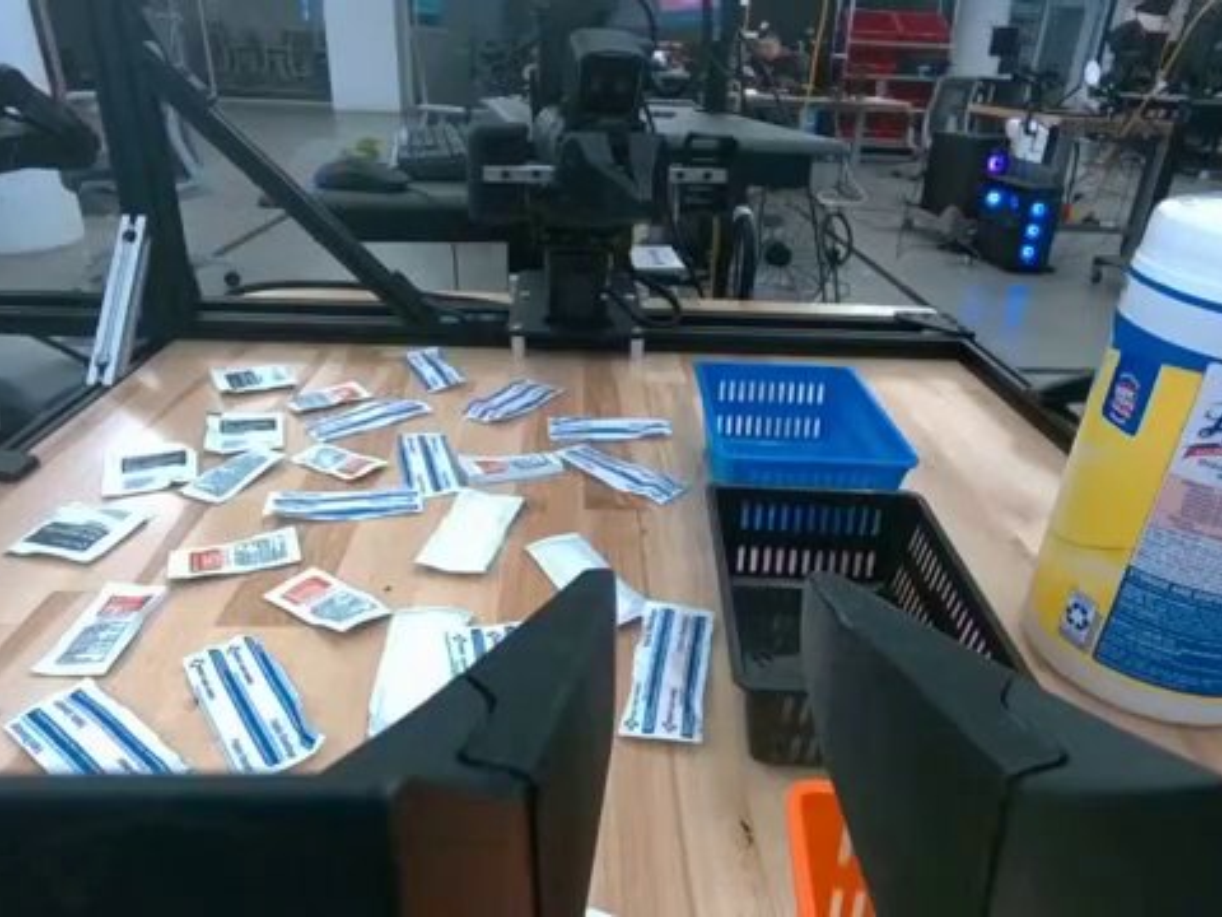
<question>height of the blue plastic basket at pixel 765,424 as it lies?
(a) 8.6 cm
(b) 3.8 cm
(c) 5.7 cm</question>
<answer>(c) 5.7 cm</answer>
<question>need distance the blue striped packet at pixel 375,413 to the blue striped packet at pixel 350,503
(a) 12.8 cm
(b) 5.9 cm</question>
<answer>(a) 12.8 cm</answer>
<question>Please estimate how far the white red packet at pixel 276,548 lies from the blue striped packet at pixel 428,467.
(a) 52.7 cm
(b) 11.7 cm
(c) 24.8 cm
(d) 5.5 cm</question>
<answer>(b) 11.7 cm</answer>
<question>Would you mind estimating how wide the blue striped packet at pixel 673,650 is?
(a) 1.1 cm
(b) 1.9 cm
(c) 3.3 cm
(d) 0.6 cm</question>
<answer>(c) 3.3 cm</answer>
